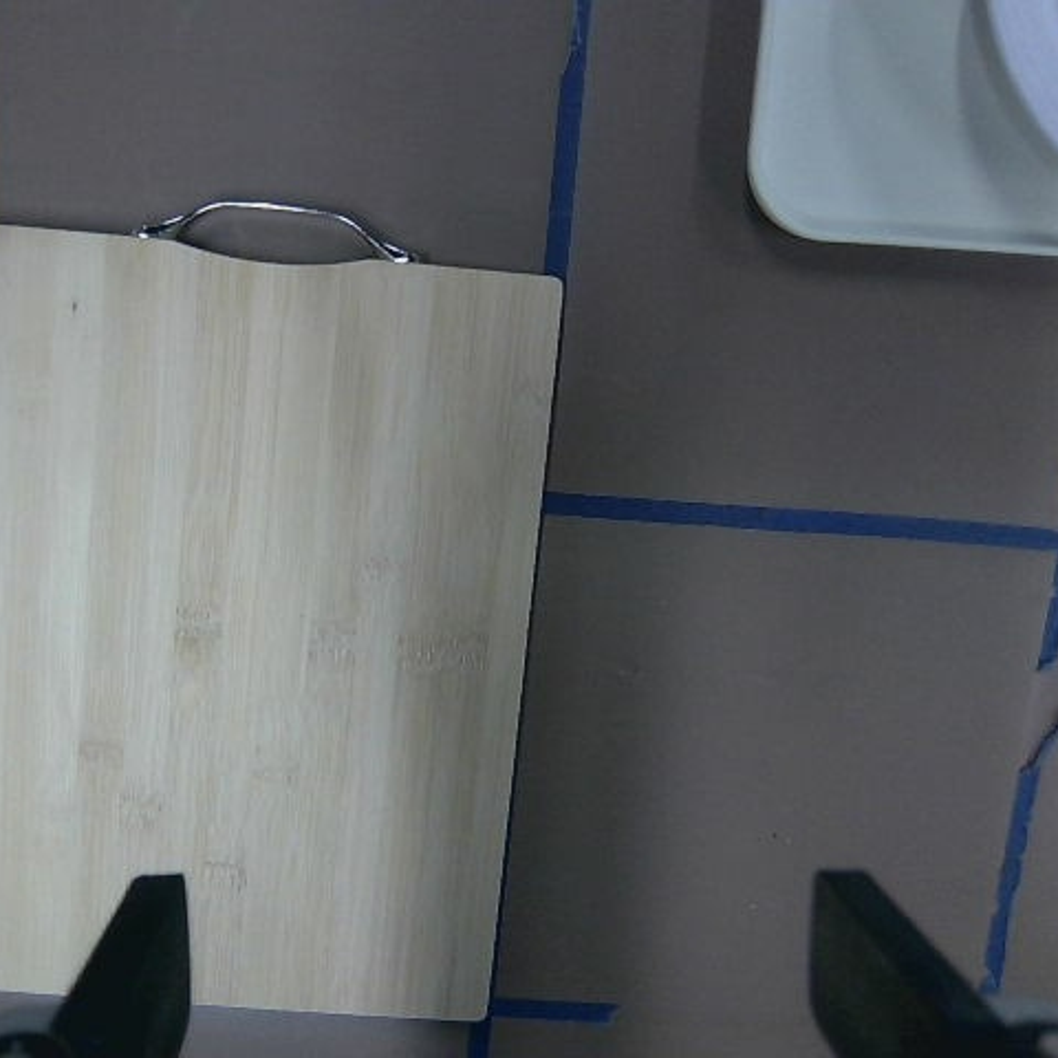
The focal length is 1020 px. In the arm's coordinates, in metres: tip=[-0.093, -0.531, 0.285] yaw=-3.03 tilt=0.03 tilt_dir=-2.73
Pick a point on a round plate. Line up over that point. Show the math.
Round plate: at (1054, 42)
Spot straight below the gripper: (425, 599)
Offset right in the picture ≈ 0.265 m
Offset up in the picture ≈ 0.224 m
Picture right, in the arm's axes = (cos(yaw), sin(yaw)) = (cos(-3.03), sin(-3.03)) = (-0.994, -0.111)
Picture up, in the arm's axes = (-sin(yaw), cos(yaw)) = (0.111, -0.994)
Move = offset right · picture right + offset up · picture up = 0.265 · (-0.994, -0.111) + 0.224 · (0.111, -0.994) = (-0.239, -0.252) m
New position = tip + move = (-0.093, -0.531) + (-0.239, -0.252) = (-0.332, -0.783) m
Length of the move = √((-0.239)² + (-0.252)²) = 0.347 m
Already lined up (within 0.02 m)? 0.347 ≥ 0.02, so no
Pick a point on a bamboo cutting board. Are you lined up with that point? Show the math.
Bamboo cutting board: at (256, 479)
Spot straight below the gripper: (425, 599)
Offset right in the picture ≈ -0.069 m
Offset up in the picture ≈ 0.054 m
Picture right, in the arm's axes = (cos(yaw), sin(yaw)) = (cos(-3.03), sin(-3.03)) = (-0.994, -0.111)
Picture up, in the arm's axes = (-sin(yaw), cos(yaw)) = (0.111, -0.994)
Move = offset right · picture right + offset up · picture up = -0.069 · (-0.994, -0.111) + 0.054 · (0.111, -0.994) = (0.075, -0.046) m
New position = tip + move = (-0.093, -0.531) + (0.075, -0.046) = (-0.018, -0.577) m
Length of the move = √(0.075² + (-0.046)²) = 0.088 m
Lined up (within 0.02 m)? 0.088 ≥ 0.02, so no
